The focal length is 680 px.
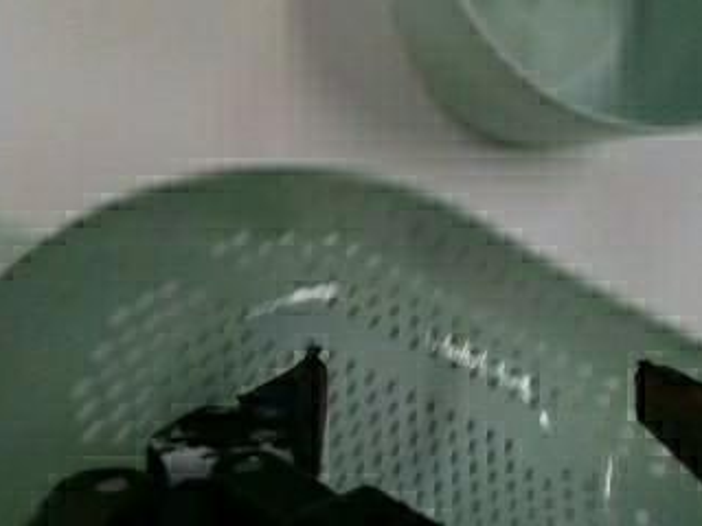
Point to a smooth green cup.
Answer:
[619, 66]

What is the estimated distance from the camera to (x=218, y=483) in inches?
3.90

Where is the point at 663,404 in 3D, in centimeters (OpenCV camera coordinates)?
(7.2, 3.2, 15.6)

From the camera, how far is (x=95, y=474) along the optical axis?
0.099 meters

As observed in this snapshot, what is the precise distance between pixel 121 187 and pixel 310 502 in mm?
183

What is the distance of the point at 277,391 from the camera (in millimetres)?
133

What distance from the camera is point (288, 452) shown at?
0.109m

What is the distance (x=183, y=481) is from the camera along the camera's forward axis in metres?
0.103

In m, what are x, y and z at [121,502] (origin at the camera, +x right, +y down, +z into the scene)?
(-0.031, 0.032, 0.091)

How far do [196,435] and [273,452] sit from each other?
0.053 ft

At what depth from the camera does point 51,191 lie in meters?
0.244

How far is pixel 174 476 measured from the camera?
0.338ft

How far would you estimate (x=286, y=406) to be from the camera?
0.126 meters
